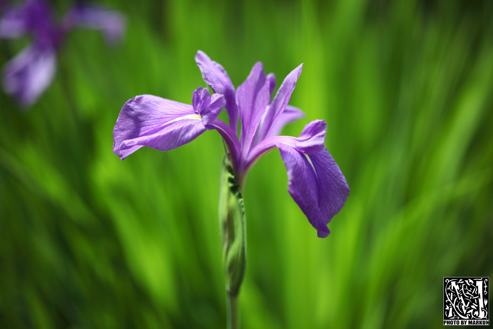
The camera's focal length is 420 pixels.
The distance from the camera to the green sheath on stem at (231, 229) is 206mm.
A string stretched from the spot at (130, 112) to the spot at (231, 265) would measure 88mm.
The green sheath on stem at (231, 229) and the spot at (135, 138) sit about 63mm from each other.
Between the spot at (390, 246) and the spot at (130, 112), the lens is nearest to the spot at (130, 112).
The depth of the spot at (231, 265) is 208mm.
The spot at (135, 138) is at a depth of 189mm.
